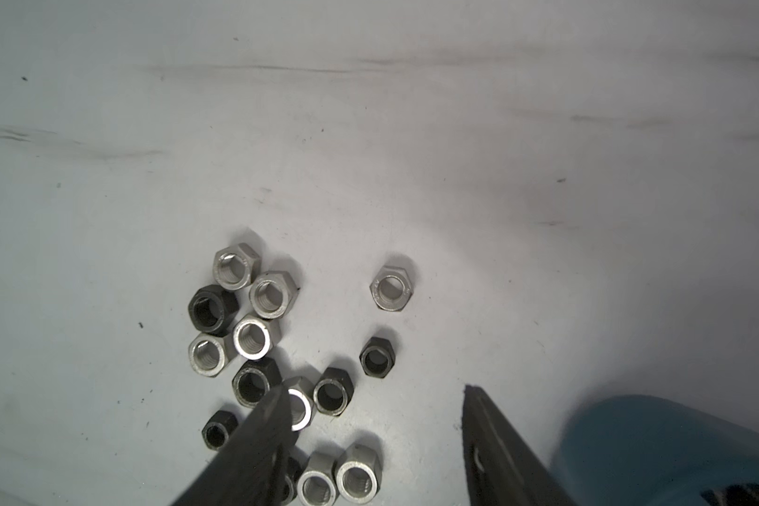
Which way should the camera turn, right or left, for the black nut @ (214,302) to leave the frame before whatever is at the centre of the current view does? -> right
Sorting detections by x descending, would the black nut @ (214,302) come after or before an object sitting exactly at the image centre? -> after
